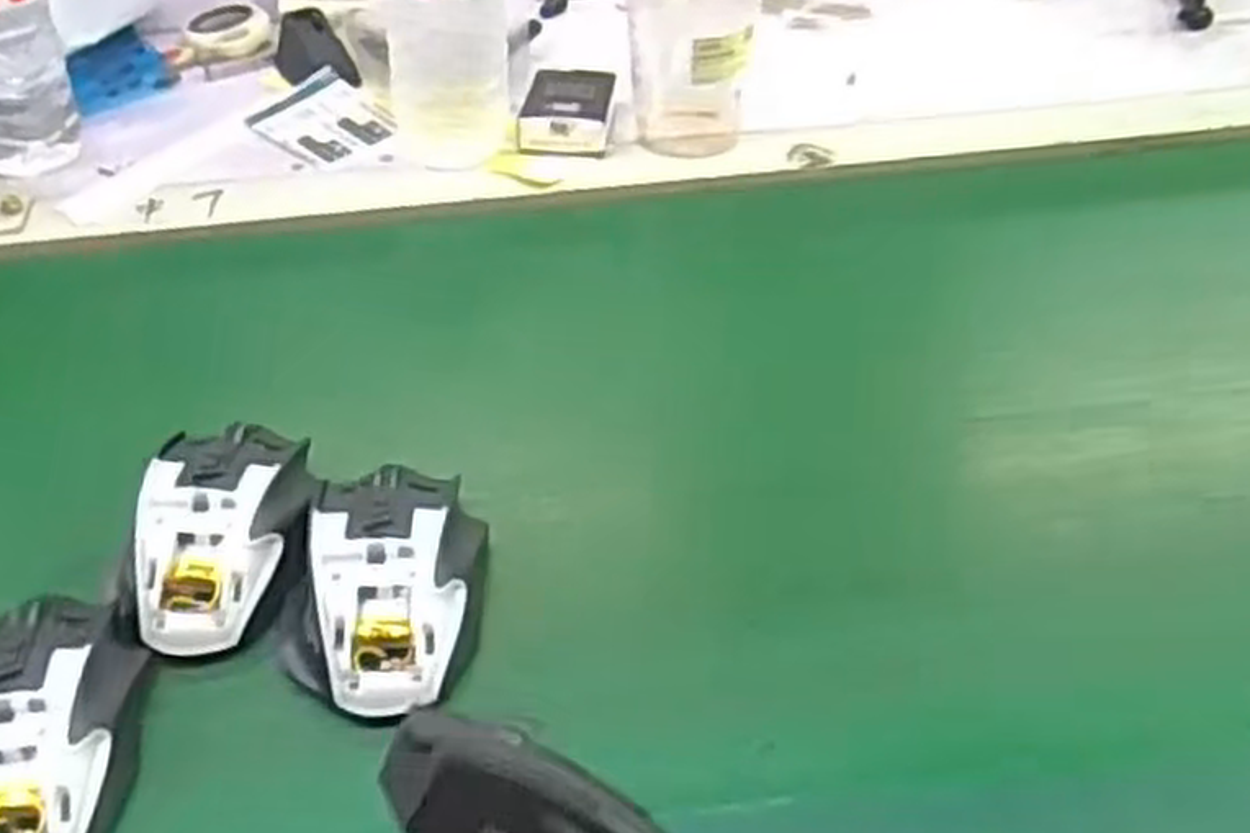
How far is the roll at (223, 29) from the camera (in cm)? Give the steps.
Edge pixels: (182, 40), (272, 22)
Physical size ≈ 6.6 cm
Apparent size = √((272 - 182)² + (40 - 22)²) = 92 px
Focal length ≈ 1250 px
Depth = focal length × physical size / apparent size = 1250 × 6.6 / 92 = 89.7 cm
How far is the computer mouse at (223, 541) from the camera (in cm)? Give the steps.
Edge pixels: (224, 426), (224, 653)
Physical size ≈ 9.1 cm
Apparent size = 653 - 426 = 227 px
Depth = focal length × physical size / apparent size = 1250 × 9.1 / 227 = 50.1 cm
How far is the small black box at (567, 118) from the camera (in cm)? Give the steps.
Edge pixels: (518, 112), (611, 112)
Physical size ≈ 5.8 cm
Apparent size = 611 - 518 = 93 px
Depth = focal length × physical size / apparent size = 1250 × 5.8 / 93 = 78.0 cm
